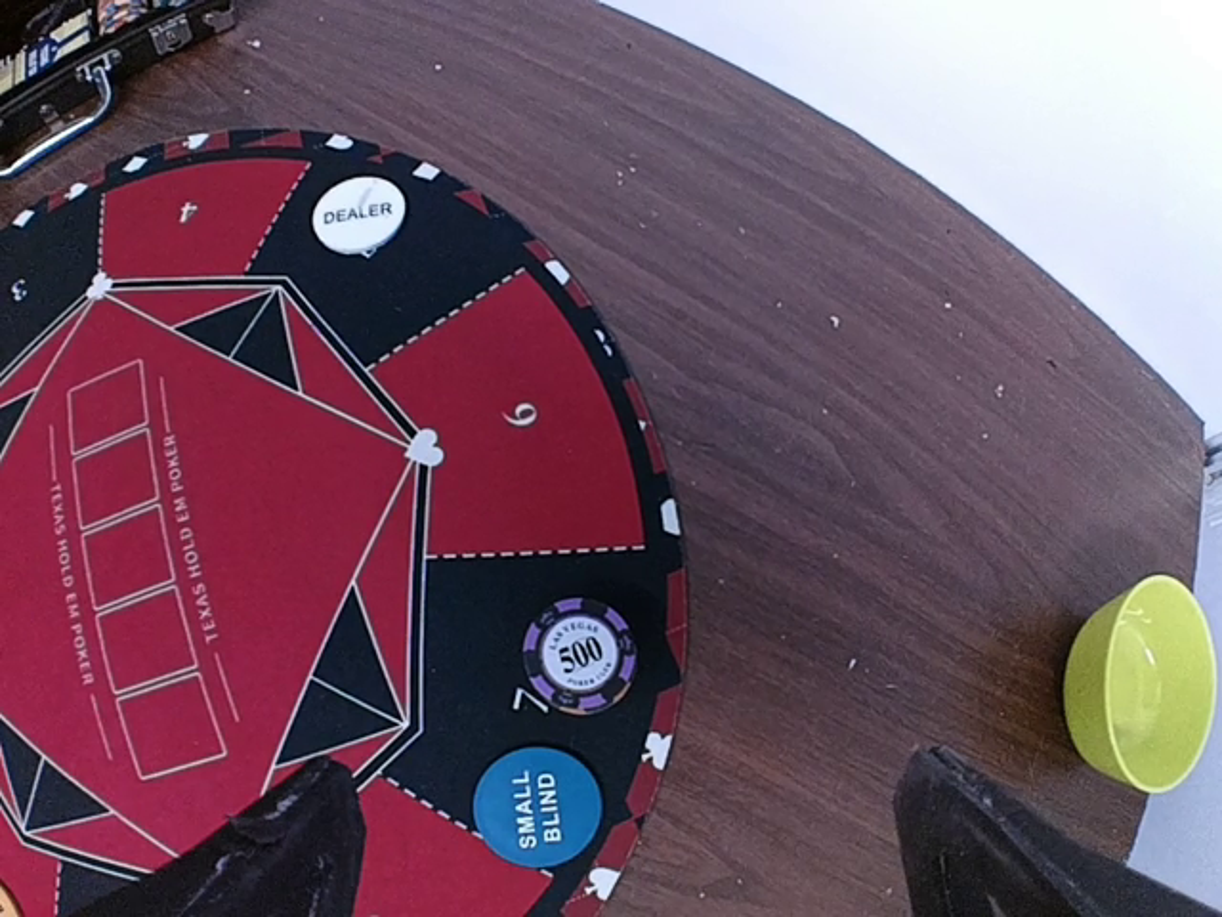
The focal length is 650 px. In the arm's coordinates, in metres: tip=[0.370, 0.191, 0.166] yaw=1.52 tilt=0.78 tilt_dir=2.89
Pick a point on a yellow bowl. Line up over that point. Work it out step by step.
Yellow bowl: at (1142, 669)
Going straight down, the gripper lands at: (554, 734)
Error right in the picture ≈ 0.328 m
Error up in the picture ≈ -0.007 m, ignoring height (the point only appears above the landing spot because of the viewpoint)
Picture right, in the arm's axes = (cos(yaw), sin(yaw)) = (cos(1.52), sin(1.52)) = (0.051, 0.999)
Picture up, in the arm's axes = (-sin(yaw), cos(yaw)) = (-0.999, 0.051)
Move = error right * picture right + error up * picture up = 0.328 * (0.051, 0.999) + (-0.007) * (-0.999, 0.051) = (0.024, 0.327) m
Goal = tip + move = (0.370, 0.191) + (0.024, 0.327) = (0.394, 0.518) m
Length of the move = sqrt(0.024^2 + 0.327^2) = 0.328 m
Lined up before the move (within 0.02 m)? 0.328 >= 0.02, so no
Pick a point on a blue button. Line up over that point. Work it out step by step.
Blue button: at (537, 797)
Going straight down, the gripper lands at: (554, 734)
Error right in the picture ≈ -0.008 m
Error up in the picture ≈ -0.024 m
Picture right, in the arm's axes = (cos(yaw), sin(yaw)) = (cos(1.52), sin(1.52)) = (0.051, 0.999)
Picture up, in the arm's axes = (-sin(yaw), cos(yaw)) = (-0.999, 0.051)
Move = error right * picture right + error up * picture up = -0.008 * (0.051, 0.999) + (-0.024) * (-0.999, 0.051) = (0.024, -0.009) m
Goal = tip + move = (0.370, 0.191) + (0.024, -0.009) = (0.394, 0.182) m
Length of the move = sqrt(0.024^2 + (-0.009)^2) = 0.026 m
Lined up before the move (within 0.02 m)? 0.026 >= 0.02, so no
